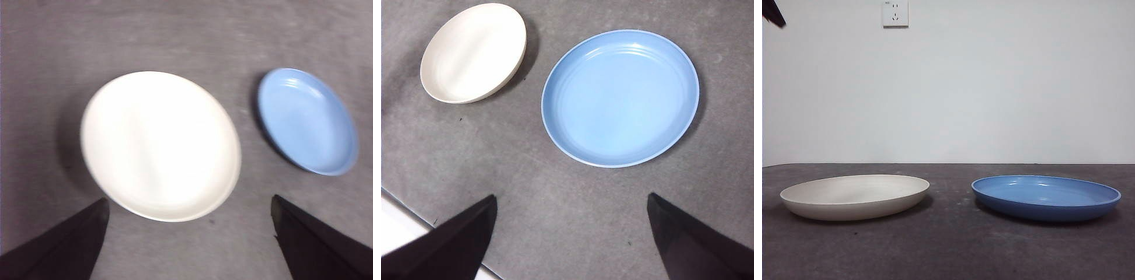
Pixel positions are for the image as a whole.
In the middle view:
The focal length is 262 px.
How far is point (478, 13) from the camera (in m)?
0.474
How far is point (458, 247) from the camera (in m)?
0.088
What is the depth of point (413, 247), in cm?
7.8
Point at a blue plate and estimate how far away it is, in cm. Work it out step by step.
Pixel: (620, 97)
Endpoints: (542, 118), (697, 79)
Span in the image = sqrt((697 - 542)^2 + (118 - 79)^2) = 160 px
True span: about 19.9 cm
Distance from the camera = focal length * true span / span in the image = 262 * 19.9 / 160 = 32.6 cm
